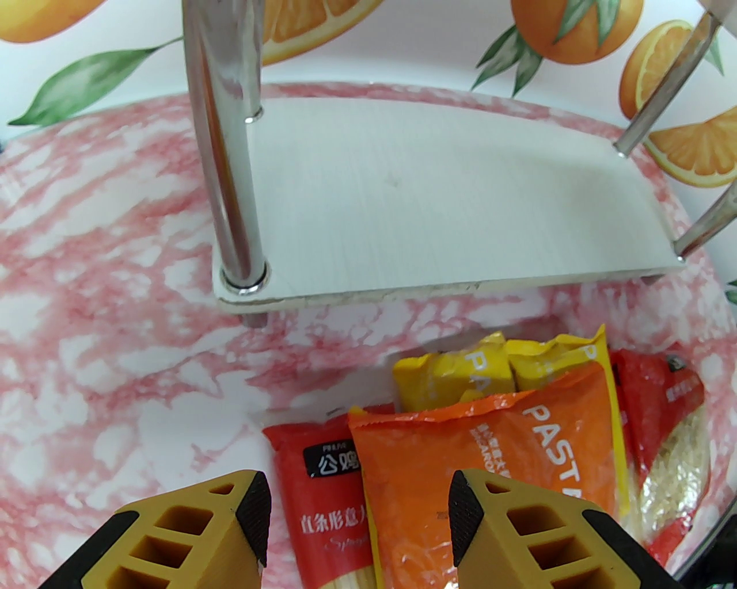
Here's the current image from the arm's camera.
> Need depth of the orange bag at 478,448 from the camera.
187 mm
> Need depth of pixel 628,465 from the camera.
233 mm
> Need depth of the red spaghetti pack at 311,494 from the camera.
208 mm
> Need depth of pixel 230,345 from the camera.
272 mm
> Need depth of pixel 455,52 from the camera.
444 mm
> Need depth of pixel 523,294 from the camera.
336 mm
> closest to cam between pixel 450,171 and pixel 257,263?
pixel 257,263
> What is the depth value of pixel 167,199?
318 mm
